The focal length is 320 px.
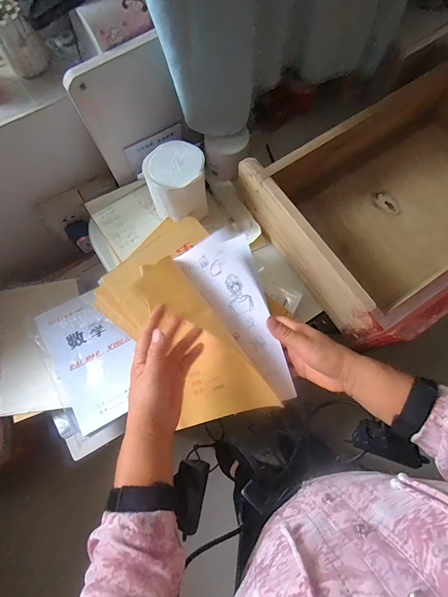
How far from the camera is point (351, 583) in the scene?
0.702ft

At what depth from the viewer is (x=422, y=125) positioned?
59.6 centimetres

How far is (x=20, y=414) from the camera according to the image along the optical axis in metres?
0.632

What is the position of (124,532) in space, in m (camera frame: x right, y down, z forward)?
(-0.091, 0.214, 0.294)

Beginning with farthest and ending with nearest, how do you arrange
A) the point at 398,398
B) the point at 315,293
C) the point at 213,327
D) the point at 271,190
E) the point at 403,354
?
the point at 403,354 → the point at 315,293 → the point at 271,190 → the point at 213,327 → the point at 398,398

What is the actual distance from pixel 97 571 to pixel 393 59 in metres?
0.822

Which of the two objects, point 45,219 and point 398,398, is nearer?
point 398,398

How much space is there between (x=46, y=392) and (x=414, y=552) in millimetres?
622

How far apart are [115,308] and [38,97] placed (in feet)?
1.168

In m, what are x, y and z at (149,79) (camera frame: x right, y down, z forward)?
(-0.108, -0.321, 0.469)

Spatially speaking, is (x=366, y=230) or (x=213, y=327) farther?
(x=366, y=230)

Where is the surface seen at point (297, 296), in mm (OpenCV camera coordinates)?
(120, -3, 524)

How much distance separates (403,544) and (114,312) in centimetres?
42.7

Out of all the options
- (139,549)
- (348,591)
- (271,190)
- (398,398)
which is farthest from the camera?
(271,190)

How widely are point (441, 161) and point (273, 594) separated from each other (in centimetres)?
70.6

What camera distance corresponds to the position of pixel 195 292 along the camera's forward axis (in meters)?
0.468

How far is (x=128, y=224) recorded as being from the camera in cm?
57.9

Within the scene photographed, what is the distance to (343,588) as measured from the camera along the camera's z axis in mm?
212

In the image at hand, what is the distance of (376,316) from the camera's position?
417 mm

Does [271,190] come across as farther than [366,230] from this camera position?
No

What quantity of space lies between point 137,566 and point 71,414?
1.303 feet

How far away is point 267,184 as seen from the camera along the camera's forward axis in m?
0.472

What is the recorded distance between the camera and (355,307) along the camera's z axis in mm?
442
